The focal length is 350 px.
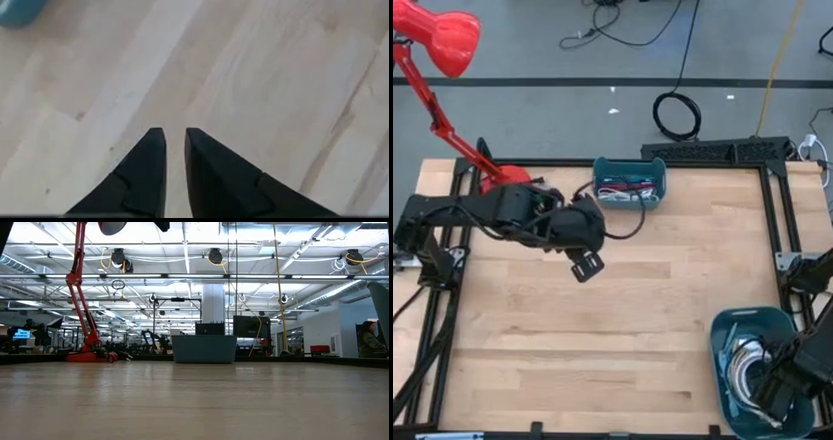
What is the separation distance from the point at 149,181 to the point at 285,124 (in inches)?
13.39

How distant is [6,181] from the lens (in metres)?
0.376

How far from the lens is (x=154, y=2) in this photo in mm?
395

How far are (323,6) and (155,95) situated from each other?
0.209m

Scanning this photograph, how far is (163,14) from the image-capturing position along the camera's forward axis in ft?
1.296

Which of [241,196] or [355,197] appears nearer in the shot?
[241,196]

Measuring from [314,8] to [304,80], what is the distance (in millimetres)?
80

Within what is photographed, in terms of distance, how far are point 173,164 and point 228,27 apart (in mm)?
163

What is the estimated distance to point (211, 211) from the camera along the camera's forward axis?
3.21 inches

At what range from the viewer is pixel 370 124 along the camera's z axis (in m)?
0.400

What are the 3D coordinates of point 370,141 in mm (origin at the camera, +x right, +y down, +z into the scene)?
(178, 32, 399)

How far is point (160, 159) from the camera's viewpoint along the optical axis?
83mm

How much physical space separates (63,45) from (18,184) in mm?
164

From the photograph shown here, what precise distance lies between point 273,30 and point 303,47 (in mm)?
37

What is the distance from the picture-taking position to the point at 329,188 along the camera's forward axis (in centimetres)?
39.5

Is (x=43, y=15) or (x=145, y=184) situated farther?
(x=43, y=15)

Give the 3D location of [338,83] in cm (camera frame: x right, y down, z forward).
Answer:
(15.1, -2.8, 40.1)

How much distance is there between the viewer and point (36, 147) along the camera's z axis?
1.245ft

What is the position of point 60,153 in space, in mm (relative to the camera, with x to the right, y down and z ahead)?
(-150, 50, 381)

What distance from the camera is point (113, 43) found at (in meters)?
0.390
